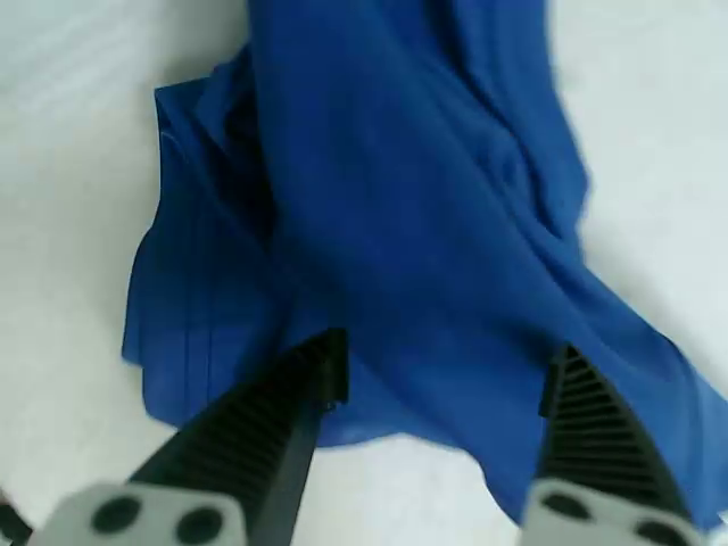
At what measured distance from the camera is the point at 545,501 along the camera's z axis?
76mm

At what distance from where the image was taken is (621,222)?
0.166 meters

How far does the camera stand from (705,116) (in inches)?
6.25

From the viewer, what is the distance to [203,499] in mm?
74

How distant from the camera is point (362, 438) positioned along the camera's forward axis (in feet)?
0.592

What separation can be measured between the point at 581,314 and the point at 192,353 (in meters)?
0.128

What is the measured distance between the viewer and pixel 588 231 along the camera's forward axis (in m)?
0.166

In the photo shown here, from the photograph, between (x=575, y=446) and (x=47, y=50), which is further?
(x=47, y=50)

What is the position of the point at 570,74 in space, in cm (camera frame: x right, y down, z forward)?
(5.9, -6.0, 15.6)

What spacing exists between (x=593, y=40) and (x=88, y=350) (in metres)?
0.189

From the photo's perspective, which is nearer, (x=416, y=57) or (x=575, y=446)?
(x=575, y=446)

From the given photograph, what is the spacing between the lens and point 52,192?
0.163 m

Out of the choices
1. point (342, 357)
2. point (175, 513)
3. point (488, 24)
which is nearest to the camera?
point (175, 513)

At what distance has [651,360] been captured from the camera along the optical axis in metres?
0.164

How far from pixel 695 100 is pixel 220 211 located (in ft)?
0.493

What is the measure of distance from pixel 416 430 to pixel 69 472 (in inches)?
4.93

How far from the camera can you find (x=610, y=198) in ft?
0.538

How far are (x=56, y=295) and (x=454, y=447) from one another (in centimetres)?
14.4

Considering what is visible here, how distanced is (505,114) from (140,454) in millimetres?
169

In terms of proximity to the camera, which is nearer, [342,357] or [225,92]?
[342,357]

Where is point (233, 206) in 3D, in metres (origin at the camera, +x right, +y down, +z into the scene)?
(-0.044, -0.021, 0.160)

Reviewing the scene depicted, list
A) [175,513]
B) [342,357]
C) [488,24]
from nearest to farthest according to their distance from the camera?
1. [175,513]
2. [342,357]
3. [488,24]

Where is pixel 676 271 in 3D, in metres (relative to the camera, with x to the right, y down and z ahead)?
(0.099, -0.001, 0.170)
